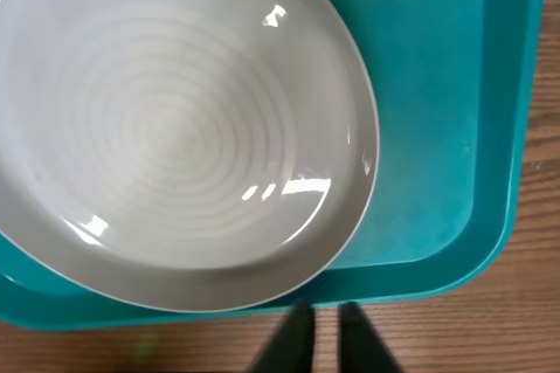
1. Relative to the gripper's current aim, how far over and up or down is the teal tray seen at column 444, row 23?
right: 1.9 inches and up: 2.5 inches
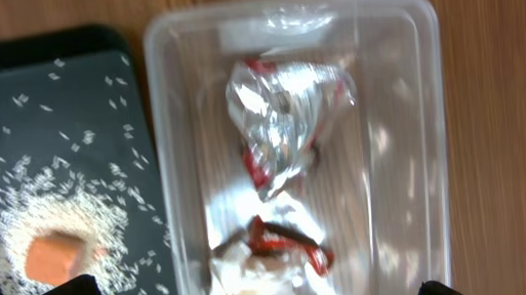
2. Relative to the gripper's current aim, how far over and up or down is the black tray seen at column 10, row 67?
left: 8.3 inches and up: 1.3 inches
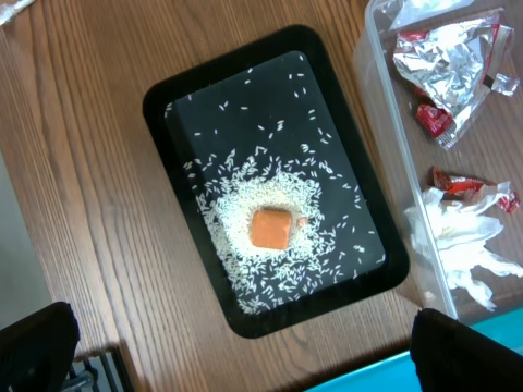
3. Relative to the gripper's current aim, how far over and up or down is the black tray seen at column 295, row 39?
right: 2.1 inches and up: 2.3 inches
